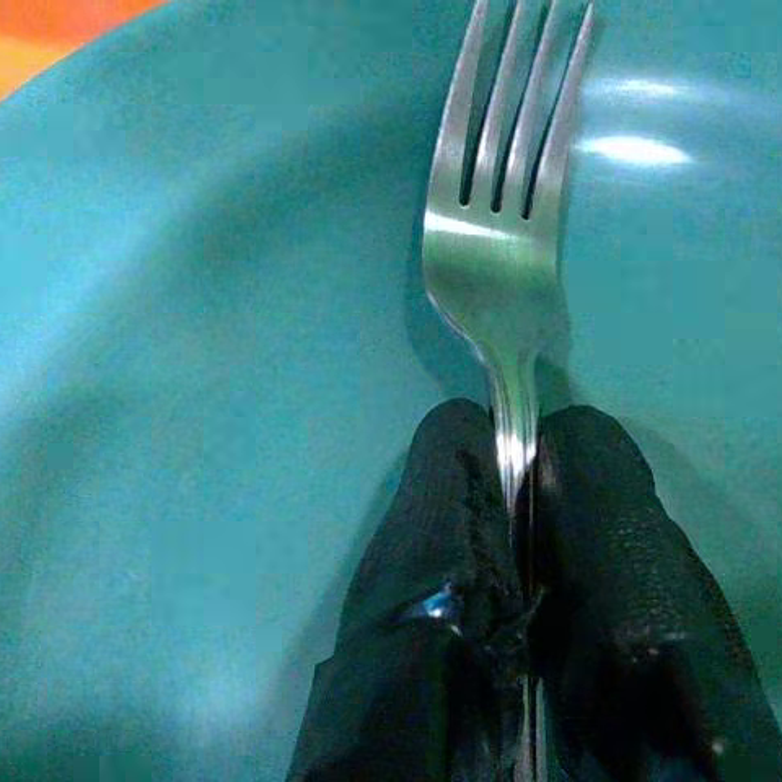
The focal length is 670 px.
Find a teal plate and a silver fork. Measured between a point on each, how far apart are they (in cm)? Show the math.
Teal plate: at (197, 351), depth ≈ 10.2 cm
Silver fork: at (491, 235), depth ≈ 10.5 cm
Gap in the image plane ≈ 4.9 cm
Depth gap = 10.5 - 10.2 = 0.3 cm
Distance = √(gap in the image plane² + depth gap²) = √(4.9² + 0.3²) = 4.9 cm
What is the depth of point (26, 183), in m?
0.095
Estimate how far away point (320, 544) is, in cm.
9.9
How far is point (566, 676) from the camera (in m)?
0.067
